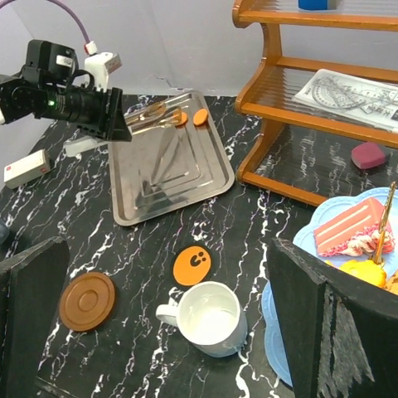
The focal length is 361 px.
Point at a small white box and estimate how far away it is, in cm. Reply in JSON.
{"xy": [26, 168], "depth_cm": 88.6}
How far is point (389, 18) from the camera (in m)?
0.402
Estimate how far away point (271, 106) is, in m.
0.580
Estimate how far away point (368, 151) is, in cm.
61.9
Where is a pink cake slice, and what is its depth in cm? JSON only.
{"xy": [350, 226], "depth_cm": 34.2}
